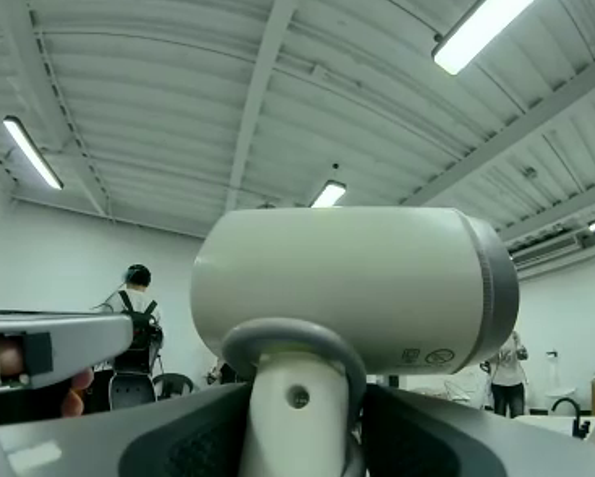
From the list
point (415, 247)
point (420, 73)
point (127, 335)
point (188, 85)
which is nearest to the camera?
point (415, 247)

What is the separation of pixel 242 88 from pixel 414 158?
5.571 ft

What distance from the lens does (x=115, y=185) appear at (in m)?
3.096

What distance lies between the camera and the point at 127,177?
2928 millimetres

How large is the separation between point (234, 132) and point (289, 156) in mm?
589

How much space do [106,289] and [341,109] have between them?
13.425ft

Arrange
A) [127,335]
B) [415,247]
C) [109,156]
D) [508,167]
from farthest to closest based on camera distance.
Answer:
1. [109,156]
2. [508,167]
3. [127,335]
4. [415,247]

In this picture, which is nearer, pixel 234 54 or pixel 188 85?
pixel 234 54

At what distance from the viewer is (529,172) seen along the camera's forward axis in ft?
6.626

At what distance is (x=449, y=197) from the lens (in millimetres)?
2664

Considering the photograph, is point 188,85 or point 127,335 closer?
point 127,335

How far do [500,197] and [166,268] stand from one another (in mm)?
4932

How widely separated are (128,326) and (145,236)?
14.562 feet

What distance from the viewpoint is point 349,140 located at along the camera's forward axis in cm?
220.1

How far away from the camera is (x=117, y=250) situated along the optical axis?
11.827 feet

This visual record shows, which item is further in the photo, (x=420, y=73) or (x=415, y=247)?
(x=420, y=73)

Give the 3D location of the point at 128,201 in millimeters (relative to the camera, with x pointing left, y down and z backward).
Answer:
(2636, -617, -3475)

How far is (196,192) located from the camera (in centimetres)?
318.5

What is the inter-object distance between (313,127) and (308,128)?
4.8 cm

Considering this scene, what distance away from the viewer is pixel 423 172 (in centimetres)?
241.8

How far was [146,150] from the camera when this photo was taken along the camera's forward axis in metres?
2.483

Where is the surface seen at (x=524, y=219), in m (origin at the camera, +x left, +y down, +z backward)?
(-3.252, -0.360, -2.730)

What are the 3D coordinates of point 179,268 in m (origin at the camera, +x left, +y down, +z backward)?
(1.959, 0.464, -3.837)
